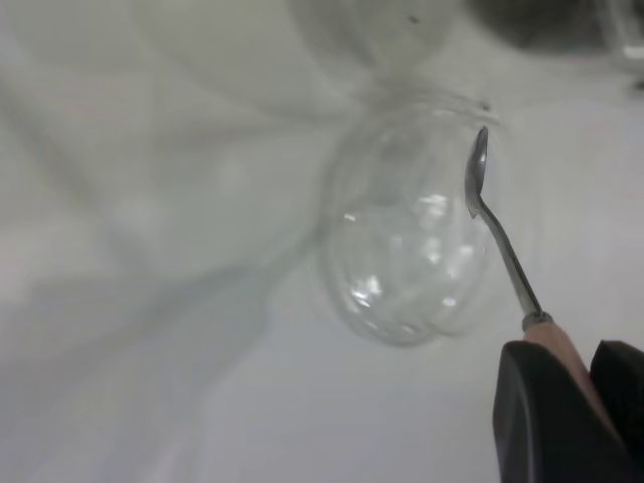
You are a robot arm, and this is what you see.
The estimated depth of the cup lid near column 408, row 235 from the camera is 221 millimetres.
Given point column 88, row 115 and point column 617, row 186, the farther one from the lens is point column 617, row 186.
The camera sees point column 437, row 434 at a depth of 254 millimetres.
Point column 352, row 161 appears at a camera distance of 196 millimetres.
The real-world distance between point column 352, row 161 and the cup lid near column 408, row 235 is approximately 40 millimetres.
